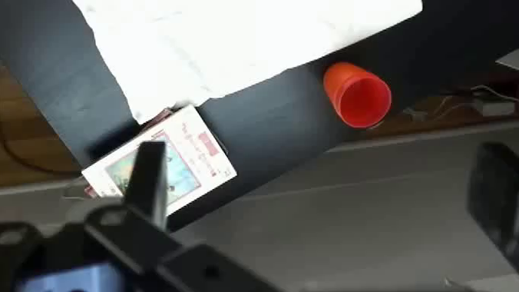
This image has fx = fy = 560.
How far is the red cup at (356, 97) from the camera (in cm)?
80.8
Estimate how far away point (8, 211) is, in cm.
130.4
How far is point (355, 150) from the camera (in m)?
1.436
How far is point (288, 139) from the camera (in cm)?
90.5
